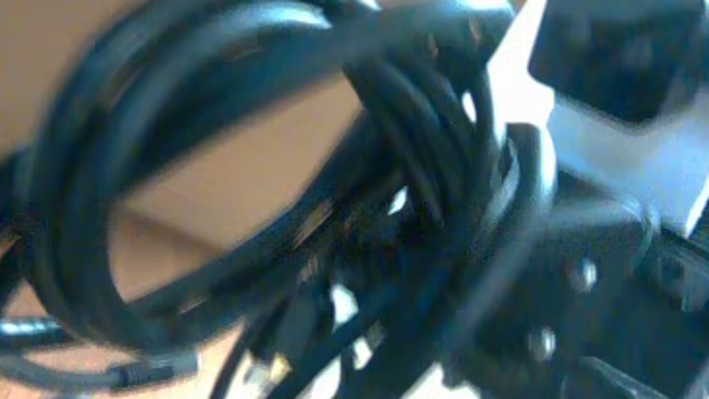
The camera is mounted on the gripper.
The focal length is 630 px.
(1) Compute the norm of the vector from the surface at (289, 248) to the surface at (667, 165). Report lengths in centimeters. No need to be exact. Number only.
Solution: 13
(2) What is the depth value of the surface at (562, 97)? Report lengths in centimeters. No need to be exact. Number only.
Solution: 20
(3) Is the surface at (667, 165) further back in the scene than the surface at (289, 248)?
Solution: yep
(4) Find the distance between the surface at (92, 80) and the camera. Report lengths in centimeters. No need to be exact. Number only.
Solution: 7
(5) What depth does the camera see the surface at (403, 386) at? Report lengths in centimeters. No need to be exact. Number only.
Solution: 10
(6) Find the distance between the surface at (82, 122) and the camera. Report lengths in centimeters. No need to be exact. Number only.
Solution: 7
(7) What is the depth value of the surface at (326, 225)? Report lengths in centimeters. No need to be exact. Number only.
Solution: 12
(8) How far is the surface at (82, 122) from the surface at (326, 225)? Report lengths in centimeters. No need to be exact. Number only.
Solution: 6
